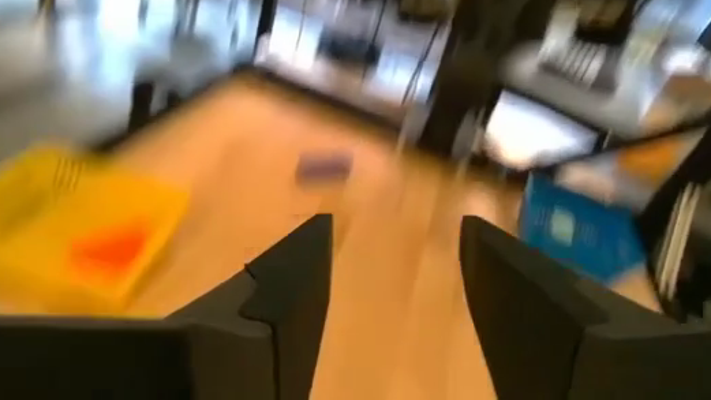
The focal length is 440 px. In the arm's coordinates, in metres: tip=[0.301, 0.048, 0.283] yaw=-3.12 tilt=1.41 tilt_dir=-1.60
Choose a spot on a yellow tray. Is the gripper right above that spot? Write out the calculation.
Yellow tray: pixel (57, 230)
Spot straight below the gripper: below the image
Offset right in the image ≈ -0.228 m
Offset up in the image ≈ 0.250 m
Image right, in the arm's axes = (cos(yaw), sin(yaw)) = (cos(-3.12), sin(-3.12)) = (-1.000, -0.022)
Image up, in the arm's axes = (-sin(yaw), cos(yaw)) = (0.022, -1.000)
Move = offset right · image right + offset up · image up = -0.228 · (-1.000, -0.022) + 0.250 · (0.022, -1.000) = (0.234, -0.245) m
Goal = tip + move = (0.301, 0.048) + (0.234, -0.245) = (0.535, -0.197) m
Distance to move = √(0.234² + (-0.245)²) = 0.339 m
Lined up (within 0.02 m)? 0.339 ≥ 0.02, so no
